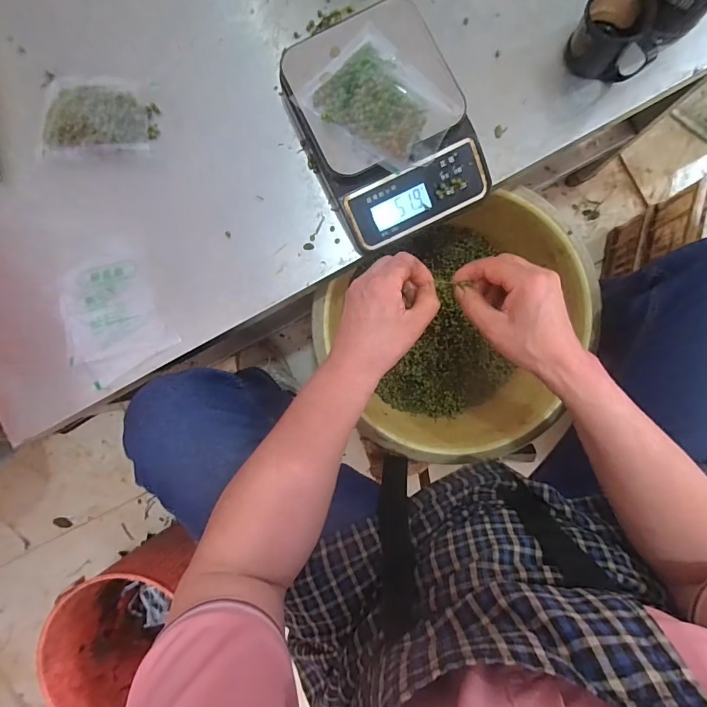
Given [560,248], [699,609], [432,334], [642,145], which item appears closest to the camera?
[699,609]

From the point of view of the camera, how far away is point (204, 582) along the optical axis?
0.322 metres

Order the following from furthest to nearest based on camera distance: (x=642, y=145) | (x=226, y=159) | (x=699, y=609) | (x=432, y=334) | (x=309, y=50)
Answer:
(x=642, y=145)
(x=432, y=334)
(x=226, y=159)
(x=309, y=50)
(x=699, y=609)

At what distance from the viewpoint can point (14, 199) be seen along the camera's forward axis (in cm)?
45.4

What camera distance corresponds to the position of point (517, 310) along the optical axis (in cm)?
34.8

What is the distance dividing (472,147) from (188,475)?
0.424 meters

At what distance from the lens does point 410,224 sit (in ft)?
1.400

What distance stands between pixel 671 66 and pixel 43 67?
695 millimetres

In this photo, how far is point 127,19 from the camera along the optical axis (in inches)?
18.35

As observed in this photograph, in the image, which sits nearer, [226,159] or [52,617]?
[226,159]

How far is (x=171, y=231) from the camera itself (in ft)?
1.462

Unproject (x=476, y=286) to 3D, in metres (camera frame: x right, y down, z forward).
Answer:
(0.119, -0.065, 0.395)

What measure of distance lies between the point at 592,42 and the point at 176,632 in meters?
0.629

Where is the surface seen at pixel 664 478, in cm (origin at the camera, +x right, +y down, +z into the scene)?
(24.6, 9.9, 32.3)

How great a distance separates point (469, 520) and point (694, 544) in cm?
17.7

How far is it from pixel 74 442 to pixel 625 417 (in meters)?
1.077

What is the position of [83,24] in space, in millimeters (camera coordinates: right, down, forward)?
(-312, -380, 471)

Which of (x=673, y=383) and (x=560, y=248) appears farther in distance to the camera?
(x=560, y=248)

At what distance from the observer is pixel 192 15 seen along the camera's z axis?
0.467 m

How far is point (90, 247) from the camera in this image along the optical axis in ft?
1.494

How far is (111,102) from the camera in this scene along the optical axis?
44.5 centimetres

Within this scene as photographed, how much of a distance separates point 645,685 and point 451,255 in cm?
52.5
